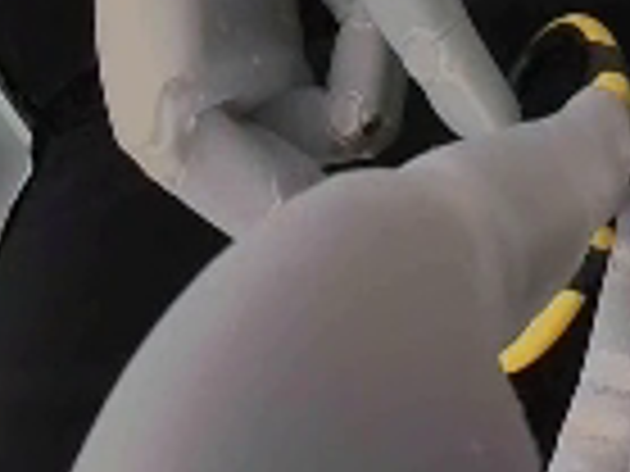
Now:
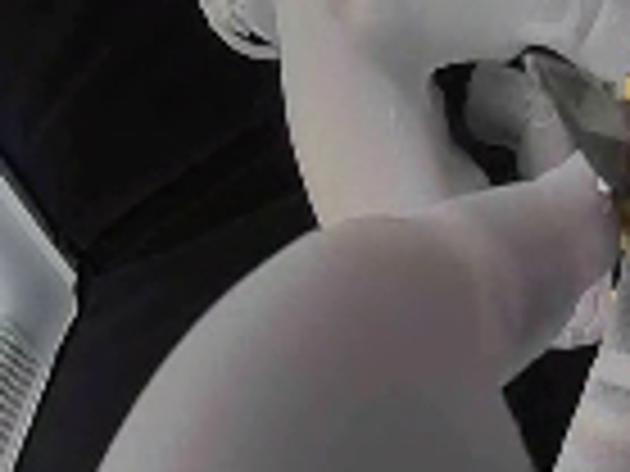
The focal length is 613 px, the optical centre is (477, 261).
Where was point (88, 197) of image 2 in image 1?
[46, 53]
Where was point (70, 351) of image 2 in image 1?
[24, 209]
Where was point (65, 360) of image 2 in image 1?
[20, 217]
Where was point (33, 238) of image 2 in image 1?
out of view
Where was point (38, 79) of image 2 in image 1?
out of view
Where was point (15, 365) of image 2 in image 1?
out of view
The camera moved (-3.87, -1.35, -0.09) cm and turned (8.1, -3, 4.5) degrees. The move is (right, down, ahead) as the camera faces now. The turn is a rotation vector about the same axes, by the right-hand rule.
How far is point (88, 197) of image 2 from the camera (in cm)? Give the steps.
In image 1: (46, 53)
Lens distortion: too large to triangulate
Depth by eye ≈ 137.4 cm
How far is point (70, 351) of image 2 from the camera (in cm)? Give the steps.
In image 1: (24, 209)
Lens distortion: too large to triangulate
Depth by eye ≈ 140.0 cm
